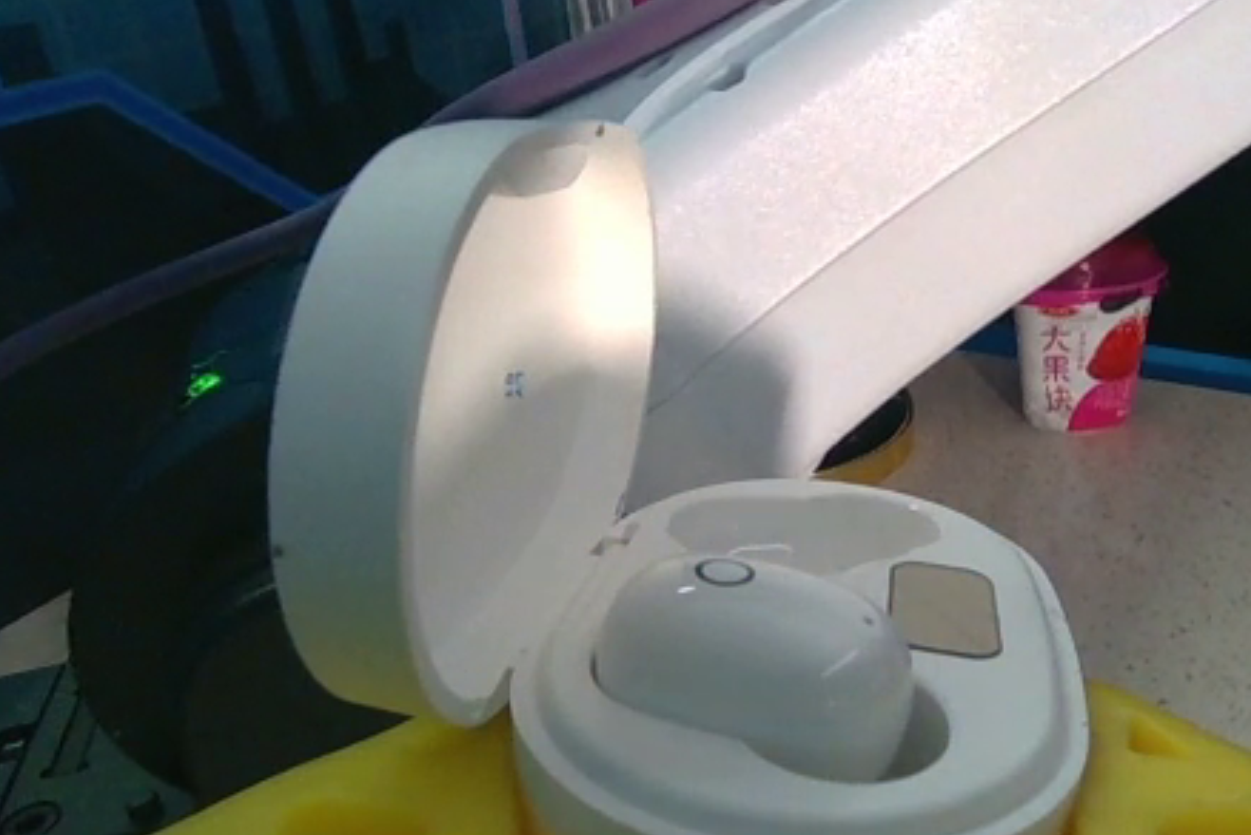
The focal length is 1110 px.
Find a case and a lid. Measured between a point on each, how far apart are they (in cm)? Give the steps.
Case: at (813, 810), depth ~ 6.0 cm
Lid: at (457, 426), depth ~ 7.7 cm
Difference in the image plane ~ 3.1 cm
Depth difference = 7.7 - 6.0 = 1.7 cm
Total distance = sqrt(difference in the image plane**2 + depth difference**2) = sqrt(3.1**2 + 1.7**2) = 3.5 cm
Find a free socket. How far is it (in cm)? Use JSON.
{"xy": [847, 525], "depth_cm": 9.6}
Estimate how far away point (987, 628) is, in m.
0.08
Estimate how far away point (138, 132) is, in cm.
61.3
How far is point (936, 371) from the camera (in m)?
0.75
